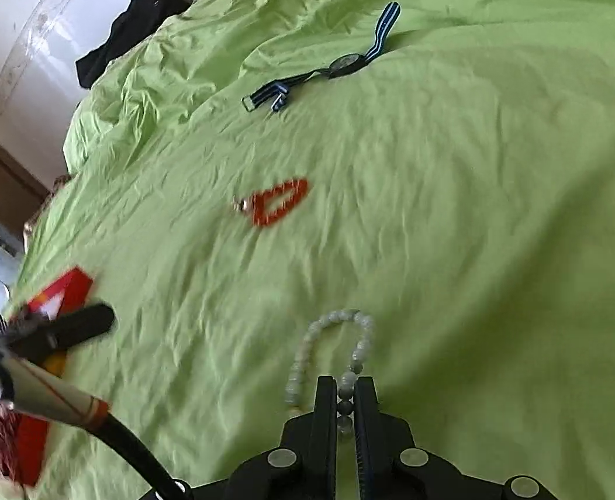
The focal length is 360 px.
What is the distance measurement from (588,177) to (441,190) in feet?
0.267

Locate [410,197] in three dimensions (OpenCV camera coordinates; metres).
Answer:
(0.057, -0.030, 0.195)

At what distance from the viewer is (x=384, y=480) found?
67mm

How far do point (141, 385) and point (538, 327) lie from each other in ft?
0.786

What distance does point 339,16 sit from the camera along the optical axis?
0.406 metres

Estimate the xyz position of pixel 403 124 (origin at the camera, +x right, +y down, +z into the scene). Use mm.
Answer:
(67, -93, 243)

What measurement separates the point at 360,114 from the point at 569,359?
244 mm

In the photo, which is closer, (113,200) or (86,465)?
(86,465)

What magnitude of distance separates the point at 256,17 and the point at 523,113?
1.360ft

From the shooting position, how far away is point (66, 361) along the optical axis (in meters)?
0.305

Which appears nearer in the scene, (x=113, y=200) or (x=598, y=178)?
(x=598, y=178)

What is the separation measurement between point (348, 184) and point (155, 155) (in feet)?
1.422

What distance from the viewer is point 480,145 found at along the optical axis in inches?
7.39

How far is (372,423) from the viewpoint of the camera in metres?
0.088

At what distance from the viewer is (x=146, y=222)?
377 millimetres

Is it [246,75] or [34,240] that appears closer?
[246,75]

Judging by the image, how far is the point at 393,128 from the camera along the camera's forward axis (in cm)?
24.7

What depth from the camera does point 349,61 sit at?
0.370 meters

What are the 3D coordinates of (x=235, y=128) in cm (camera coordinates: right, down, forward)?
(-8.5, -14.3, 39.8)

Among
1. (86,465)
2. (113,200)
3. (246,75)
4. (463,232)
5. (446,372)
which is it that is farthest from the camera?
(113,200)

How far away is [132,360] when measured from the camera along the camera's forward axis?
0.241 metres

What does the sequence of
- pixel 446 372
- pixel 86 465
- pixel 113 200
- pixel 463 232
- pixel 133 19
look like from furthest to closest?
pixel 133 19 > pixel 113 200 > pixel 86 465 > pixel 463 232 > pixel 446 372

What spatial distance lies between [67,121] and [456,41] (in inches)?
49.25
